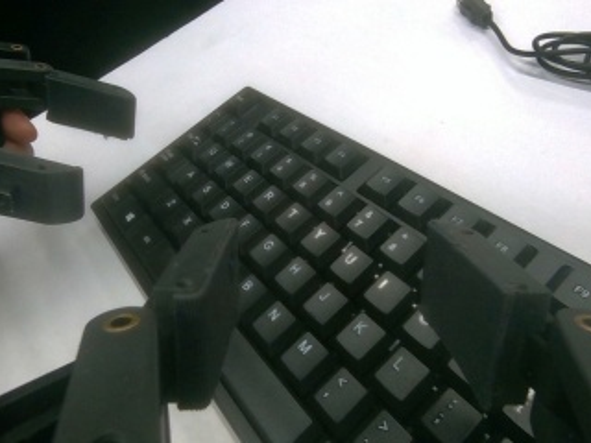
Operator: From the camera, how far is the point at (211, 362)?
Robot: About 2.8 inches
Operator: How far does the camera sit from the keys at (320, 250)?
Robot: About 6.7 inches
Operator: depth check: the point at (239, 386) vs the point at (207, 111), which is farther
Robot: The point at (207, 111)
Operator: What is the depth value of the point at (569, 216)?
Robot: About 6.8 inches
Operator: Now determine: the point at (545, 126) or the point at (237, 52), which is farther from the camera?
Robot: The point at (237, 52)
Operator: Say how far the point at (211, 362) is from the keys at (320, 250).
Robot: About 4.1 inches
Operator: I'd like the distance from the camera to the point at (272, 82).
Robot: About 11.9 inches
